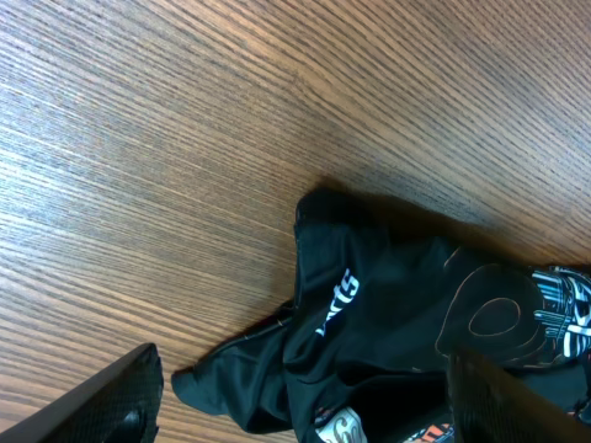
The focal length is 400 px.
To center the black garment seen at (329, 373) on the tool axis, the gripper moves 1 centimeter right and 9 centimeters down.
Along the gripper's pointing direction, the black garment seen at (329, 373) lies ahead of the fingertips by 8 centimeters.
